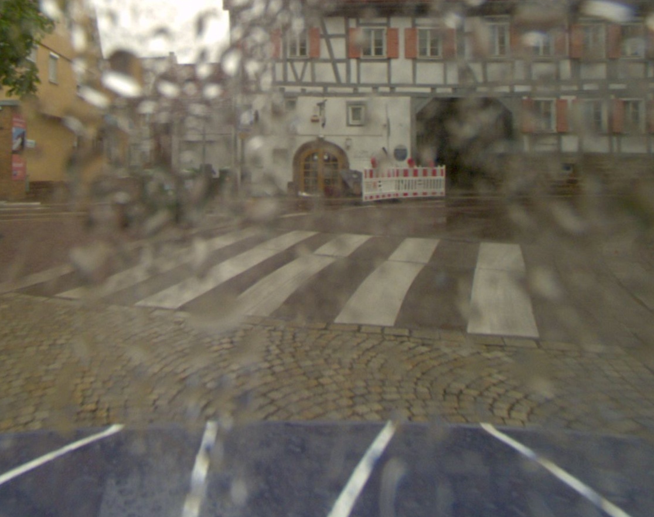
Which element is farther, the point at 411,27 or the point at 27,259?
the point at 411,27

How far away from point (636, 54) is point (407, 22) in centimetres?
839

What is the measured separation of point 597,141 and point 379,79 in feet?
26.8

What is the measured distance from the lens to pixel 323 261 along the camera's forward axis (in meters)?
7.91

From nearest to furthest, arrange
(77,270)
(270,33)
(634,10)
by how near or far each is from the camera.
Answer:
(77,270) → (270,33) → (634,10)

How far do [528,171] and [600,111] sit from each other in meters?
3.52

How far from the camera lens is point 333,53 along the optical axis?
1929 cm

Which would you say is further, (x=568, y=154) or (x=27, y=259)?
(x=568, y=154)

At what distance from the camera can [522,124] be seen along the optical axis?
21.0 meters

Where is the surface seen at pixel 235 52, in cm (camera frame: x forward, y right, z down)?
(2026, -367, -822)

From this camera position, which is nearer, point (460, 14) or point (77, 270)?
point (77, 270)

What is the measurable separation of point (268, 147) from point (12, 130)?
915 cm

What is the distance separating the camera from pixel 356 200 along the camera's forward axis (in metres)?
18.2

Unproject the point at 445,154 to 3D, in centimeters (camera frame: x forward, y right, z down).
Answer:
(2799, 567, -531)

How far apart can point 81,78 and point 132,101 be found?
75.1 feet

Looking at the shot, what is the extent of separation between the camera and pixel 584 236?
10.4m

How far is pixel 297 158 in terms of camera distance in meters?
19.7

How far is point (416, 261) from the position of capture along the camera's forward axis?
809 cm

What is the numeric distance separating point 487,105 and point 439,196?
6.08 metres

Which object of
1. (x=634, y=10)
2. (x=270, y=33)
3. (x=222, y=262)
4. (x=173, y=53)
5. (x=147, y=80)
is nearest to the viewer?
(x=222, y=262)

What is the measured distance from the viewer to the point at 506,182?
871 inches

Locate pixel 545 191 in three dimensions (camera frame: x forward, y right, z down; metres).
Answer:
(21.53, 7.71, -2.65)

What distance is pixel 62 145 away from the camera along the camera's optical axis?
20.4m
